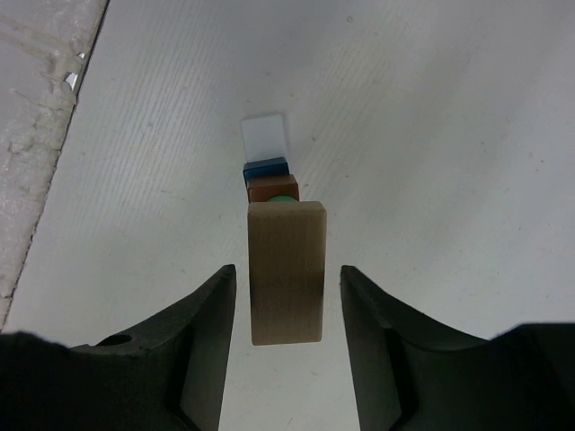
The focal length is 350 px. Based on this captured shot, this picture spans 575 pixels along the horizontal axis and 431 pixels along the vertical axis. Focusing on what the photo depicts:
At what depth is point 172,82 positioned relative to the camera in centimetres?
24.8

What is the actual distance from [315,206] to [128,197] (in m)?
0.190

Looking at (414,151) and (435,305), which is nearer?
(414,151)

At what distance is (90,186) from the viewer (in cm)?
26.3

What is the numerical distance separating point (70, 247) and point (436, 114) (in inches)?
12.05

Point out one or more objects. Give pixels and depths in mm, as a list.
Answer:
- tan block (287,242): 133 mm

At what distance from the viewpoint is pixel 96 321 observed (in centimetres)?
29.9

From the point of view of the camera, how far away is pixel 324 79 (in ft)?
0.850

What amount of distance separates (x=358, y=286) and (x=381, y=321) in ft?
0.091

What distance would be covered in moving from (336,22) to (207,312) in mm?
231

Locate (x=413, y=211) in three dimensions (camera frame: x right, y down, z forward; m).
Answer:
(0.100, -0.008, 0.298)

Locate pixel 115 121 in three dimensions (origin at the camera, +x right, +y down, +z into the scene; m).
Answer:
(-0.129, -0.071, 0.251)

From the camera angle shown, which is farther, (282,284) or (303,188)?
(303,188)

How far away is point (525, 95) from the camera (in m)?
0.277

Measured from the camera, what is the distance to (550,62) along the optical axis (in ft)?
0.889

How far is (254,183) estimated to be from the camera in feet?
0.707

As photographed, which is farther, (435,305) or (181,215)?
(435,305)

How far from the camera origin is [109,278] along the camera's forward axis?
0.945 ft
